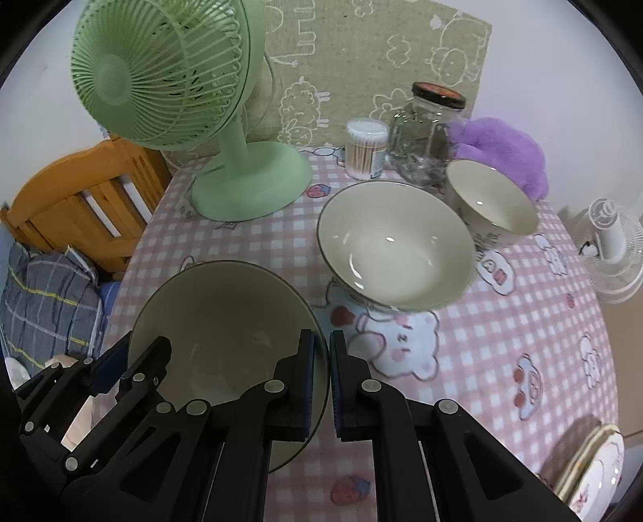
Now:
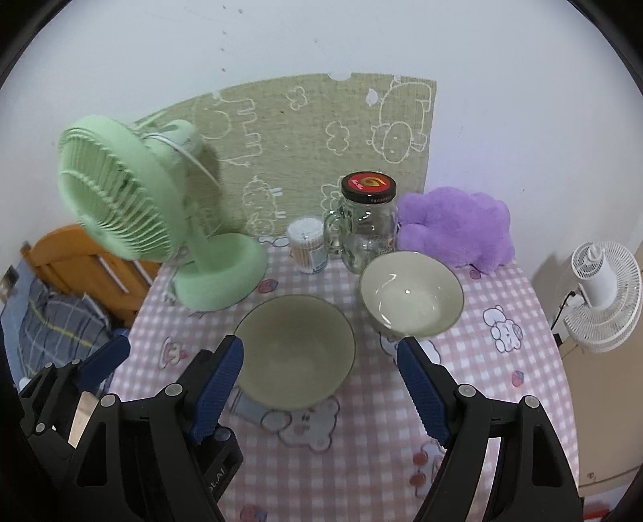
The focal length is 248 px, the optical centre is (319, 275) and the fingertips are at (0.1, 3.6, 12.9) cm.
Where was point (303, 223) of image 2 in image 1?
[361, 124]
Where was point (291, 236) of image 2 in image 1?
[353, 134]
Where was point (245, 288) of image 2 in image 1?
[292, 192]
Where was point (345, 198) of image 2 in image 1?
[421, 98]
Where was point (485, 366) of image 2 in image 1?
[546, 285]
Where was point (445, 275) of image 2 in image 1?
[514, 189]
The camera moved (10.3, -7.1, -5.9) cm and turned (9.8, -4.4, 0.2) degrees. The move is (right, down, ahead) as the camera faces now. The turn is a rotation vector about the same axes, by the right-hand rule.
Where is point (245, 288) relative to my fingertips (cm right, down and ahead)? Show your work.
Same point in image 1: (292, 192)
Lens distortion: small
Corrected for the turn = (292, 192) rotated by (-9.8, 4.4, -0.2) degrees = (312, 237)
Parallax in x = 312 − 245 = 67 px
Pixels from centre = 312 − 319 = -7 px
Depth = (focal length × move right − pixels from centre × move ahead) ÷ parallax = (248 × 10.3 − (-7) × (-5.9)) ÷ 67 = (2554.4 − 41.3) ÷ 67 = 2513.1 ÷ 67 = 37.5 cm
Right of the camera ≈ -11.5 cm
Down from the camera ≈ 2.1 cm
From the fingertips = (right, down, depth) − fingertips = (-11.5, 2.1, 37.5) − (0.1, 3.6, 12.9) = (-11.6, -1.5, 24.6) cm
Between the fingers? no
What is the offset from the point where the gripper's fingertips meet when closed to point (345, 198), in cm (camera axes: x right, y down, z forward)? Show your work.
Same point in image 1: (421, 98)
Lens distortion: too large to triangulate
Depth by eye ≈ 29.9 cm
Right of the camera ≈ 3.3 cm
Down from the camera ≈ -9.7 cm
From the fingertips = (right, down, depth) − fingertips = (3.3, -9.7, 29.9) − (0.1, 3.6, 12.9) = (3.2, -13.3, 17.0) cm
Between the fingers? no
